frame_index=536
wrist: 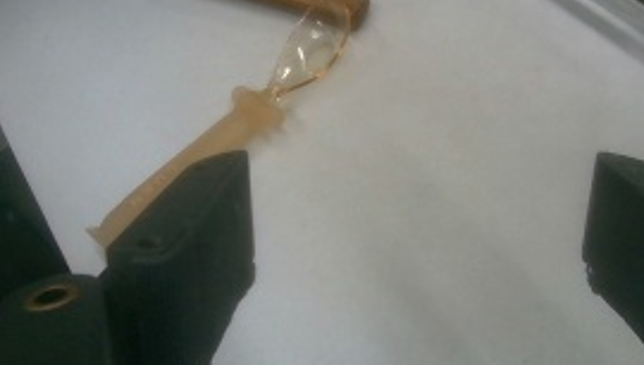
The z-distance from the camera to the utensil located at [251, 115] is 7.8 in.
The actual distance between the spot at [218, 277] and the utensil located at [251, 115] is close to 4.8 in.
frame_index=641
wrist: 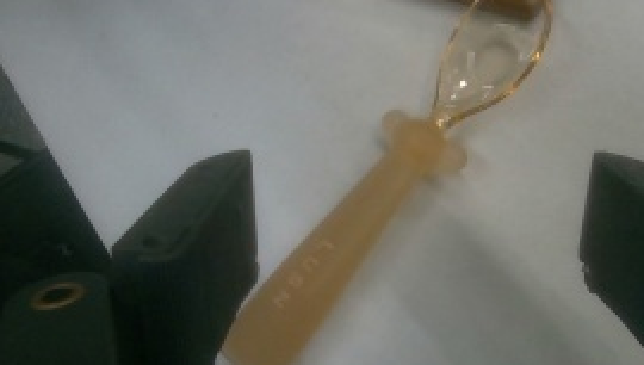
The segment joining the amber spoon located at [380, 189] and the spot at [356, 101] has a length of 1.4 in.
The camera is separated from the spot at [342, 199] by 5.4 in.
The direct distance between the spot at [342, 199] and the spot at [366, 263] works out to 0.8 in.
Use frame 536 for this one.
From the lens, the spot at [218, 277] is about 3.4 in away.
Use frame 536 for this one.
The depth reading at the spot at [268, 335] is 6.9 in.
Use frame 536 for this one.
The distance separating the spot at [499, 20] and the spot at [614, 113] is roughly 2.4 in.
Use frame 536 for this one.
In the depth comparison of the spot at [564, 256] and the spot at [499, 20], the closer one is the spot at [564, 256].
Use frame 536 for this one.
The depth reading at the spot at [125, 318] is 2.8 in.
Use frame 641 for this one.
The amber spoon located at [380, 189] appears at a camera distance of 5.4 in.
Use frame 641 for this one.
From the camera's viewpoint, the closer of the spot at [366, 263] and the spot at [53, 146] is the spot at [366, 263].
